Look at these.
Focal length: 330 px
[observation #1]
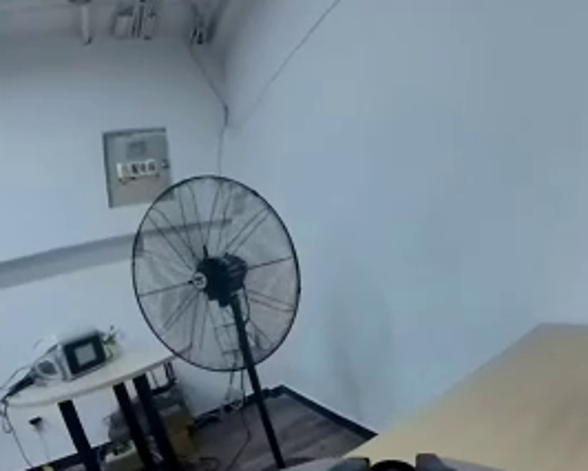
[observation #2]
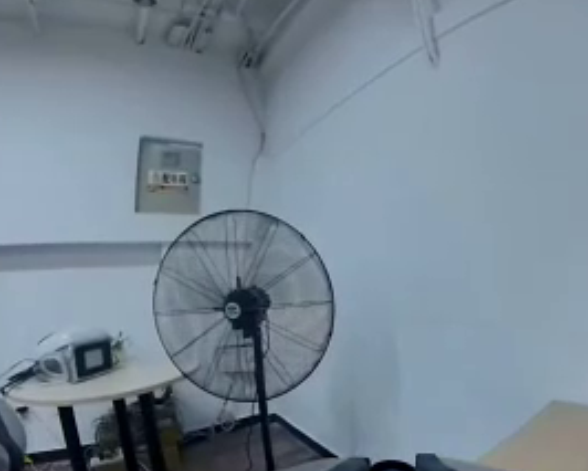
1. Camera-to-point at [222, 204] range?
2.73 m.
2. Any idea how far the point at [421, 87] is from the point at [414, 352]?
1.13 m.
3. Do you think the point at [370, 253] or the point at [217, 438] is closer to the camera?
The point at [370, 253].
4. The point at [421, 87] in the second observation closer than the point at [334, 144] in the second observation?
Yes.
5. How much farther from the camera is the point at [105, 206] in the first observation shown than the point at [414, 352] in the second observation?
1.16 m.
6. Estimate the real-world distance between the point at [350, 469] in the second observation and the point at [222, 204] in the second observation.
2.73 m.
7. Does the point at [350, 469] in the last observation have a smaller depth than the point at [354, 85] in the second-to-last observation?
Yes.
